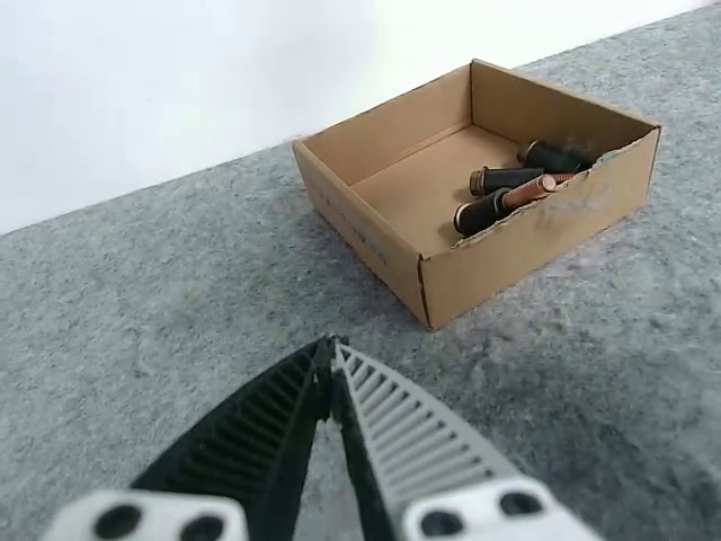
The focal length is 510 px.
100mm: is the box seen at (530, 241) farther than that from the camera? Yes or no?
yes

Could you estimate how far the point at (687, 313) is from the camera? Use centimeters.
~23.1cm

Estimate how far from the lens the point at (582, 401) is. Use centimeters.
~21.1cm

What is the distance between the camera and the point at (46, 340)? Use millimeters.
~319mm

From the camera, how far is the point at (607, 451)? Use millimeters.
~195mm

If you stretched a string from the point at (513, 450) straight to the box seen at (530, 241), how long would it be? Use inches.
~4.0in

